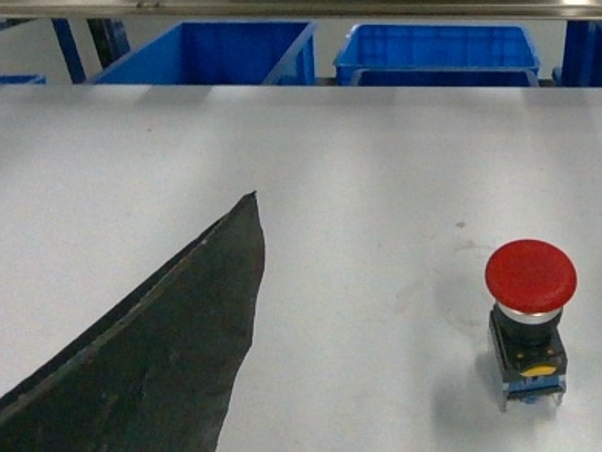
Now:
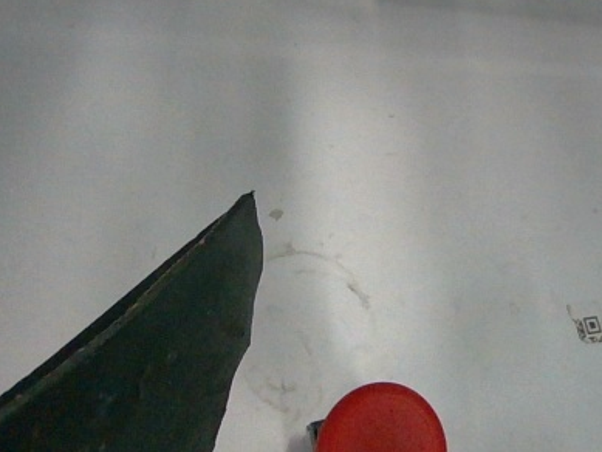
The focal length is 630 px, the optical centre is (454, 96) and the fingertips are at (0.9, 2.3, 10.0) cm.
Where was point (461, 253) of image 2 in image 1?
out of view
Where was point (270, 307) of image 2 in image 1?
[459, 276]
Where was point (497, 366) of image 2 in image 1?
out of view
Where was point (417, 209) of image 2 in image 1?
[567, 223]
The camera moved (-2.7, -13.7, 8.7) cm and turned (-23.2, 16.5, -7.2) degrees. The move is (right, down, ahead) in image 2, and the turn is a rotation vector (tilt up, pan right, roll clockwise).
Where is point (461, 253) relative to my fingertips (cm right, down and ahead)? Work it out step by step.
Match in image 1: out of view, so can't triangulate
Estimated depth ≈ 30.1 cm
Right of the camera = (x − centre x) × depth / focal length = (461 − 454) × 30.1 / 630 = 0.3 cm
Down from the camera = (y − centre y) × depth / focal length = (253 − 96) × 30.1 / 630 = 7.5 cm
Offset = (right, down, depth) − fingertips = (0.3, 7.5, 30.1) − (0.9, 2.3, 10.0) = (-0.6, 5.2, 20.1) cm
Is that point where the fingertips would close? no
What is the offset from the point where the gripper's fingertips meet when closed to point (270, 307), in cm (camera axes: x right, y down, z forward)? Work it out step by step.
Match in image 1: (459, 276)
Lens distortion: small
Corrected for the turn = (459, 276) rotated by (23.2, -16.5, 7.2) degrees = (267, 4)
Parallax in y = 4 − 307 = -303 px
Pixels from centre = 4 − 96 = -92 px
Depth = (focal length × move down − pixels from centre × move ahead) / parallax = (630 × (-13.7) − (-92) × 8.7) / (-303) = (-8631 − (-800.4)) / (-303) = -7830.6 / (-303) = 25.8 cm
Right of the camera = (x − centre x) × depth / focal length = (270 − 454) × 25.8 / 630 = -7.5 cm
Down from the camera = (y − centre y) × depth / focal length = (307 − 96) × 25.8 / 630 = 8.6 cm
Offset = (right, down, depth) − fingertips = (-7.5, 8.6, 25.8) − (0.9, 2.3, 10.0) = (-8.4, 6.3, 15.8) cm
Is that point where the fingertips would close? no
